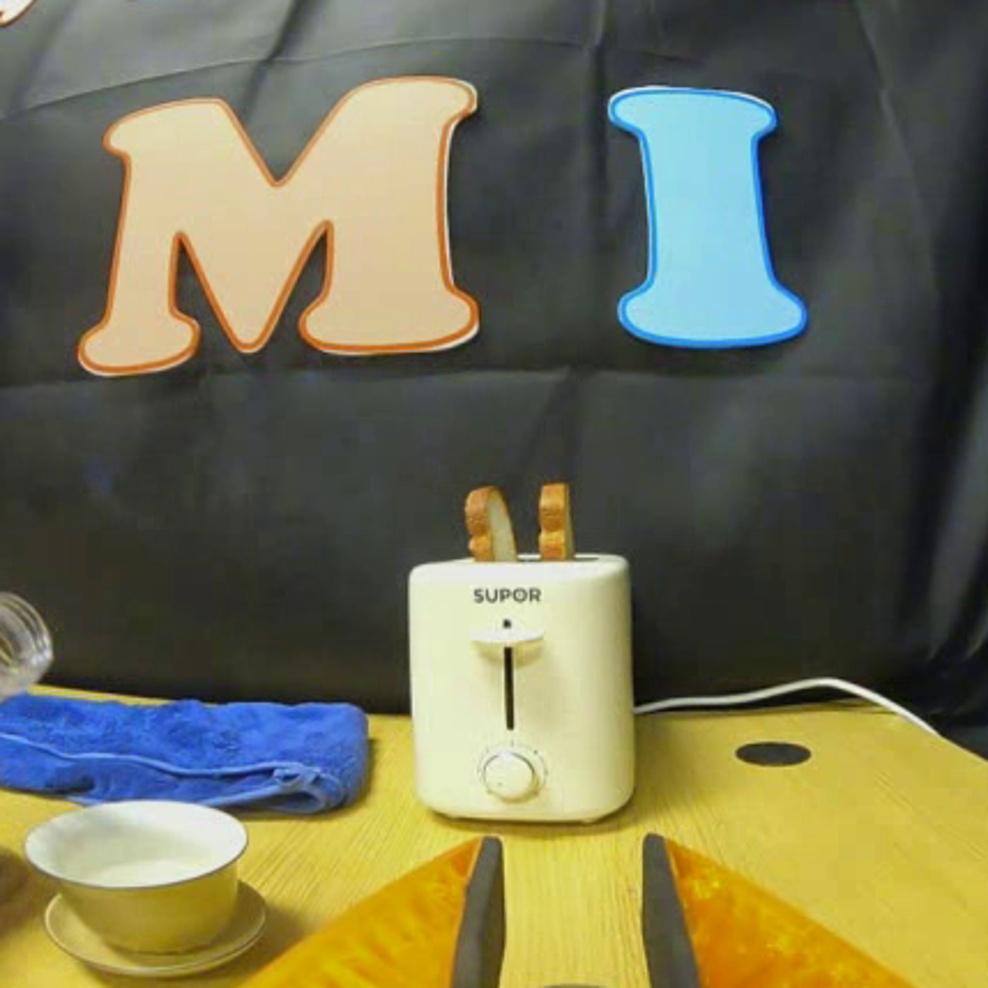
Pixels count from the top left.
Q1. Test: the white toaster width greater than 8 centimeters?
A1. yes

